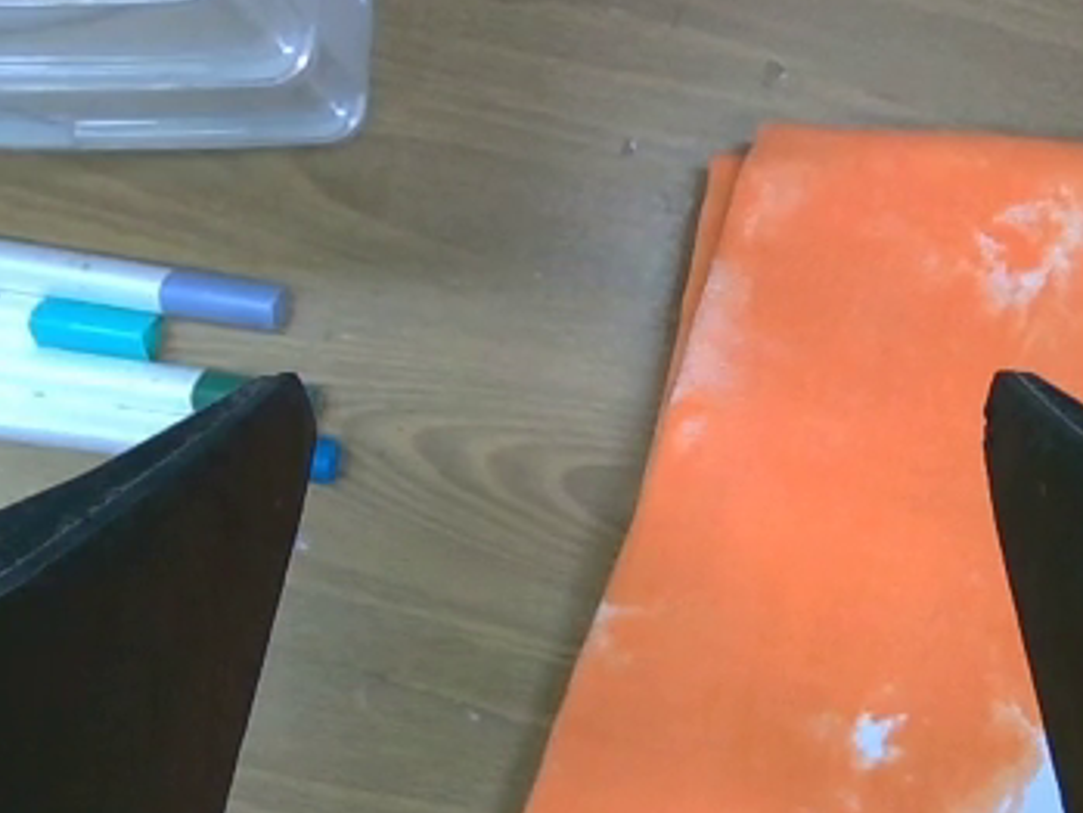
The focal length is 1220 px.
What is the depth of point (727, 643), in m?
0.31
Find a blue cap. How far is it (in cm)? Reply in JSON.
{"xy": [66, 327], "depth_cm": 31.7}
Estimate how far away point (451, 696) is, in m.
0.33
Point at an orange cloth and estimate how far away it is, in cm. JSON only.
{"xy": [795, 780], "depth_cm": 31.2}
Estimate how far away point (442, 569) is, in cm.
33.0
